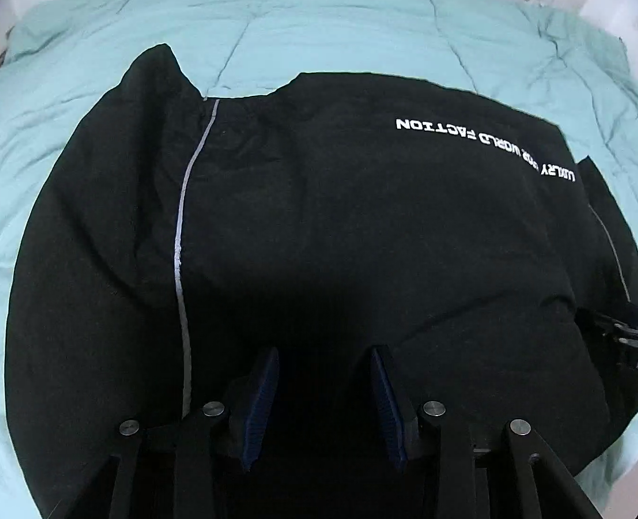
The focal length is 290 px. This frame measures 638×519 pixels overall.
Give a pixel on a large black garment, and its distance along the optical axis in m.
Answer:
(333,238), 0.148 m

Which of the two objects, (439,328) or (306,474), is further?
(439,328)

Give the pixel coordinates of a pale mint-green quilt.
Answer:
(285,26)

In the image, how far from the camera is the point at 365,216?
15.3 cm

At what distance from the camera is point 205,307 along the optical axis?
134mm

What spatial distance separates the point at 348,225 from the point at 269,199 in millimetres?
48

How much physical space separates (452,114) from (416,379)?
7.52 inches

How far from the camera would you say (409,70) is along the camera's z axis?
1.038 ft

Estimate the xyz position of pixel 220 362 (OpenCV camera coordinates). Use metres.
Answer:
(-0.046, 0.047, 0.124)

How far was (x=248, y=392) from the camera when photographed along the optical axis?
8.1cm

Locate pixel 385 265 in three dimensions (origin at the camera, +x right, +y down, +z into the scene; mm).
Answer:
(32, 3, 141)

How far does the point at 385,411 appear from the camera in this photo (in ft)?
0.26

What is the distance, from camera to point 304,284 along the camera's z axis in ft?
0.45

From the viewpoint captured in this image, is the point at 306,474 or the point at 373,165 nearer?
the point at 306,474

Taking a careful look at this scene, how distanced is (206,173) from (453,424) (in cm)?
18.0

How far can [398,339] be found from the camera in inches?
5.09

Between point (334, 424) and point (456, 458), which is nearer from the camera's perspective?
point (456, 458)

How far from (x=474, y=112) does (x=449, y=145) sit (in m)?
0.06

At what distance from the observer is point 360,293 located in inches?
5.35
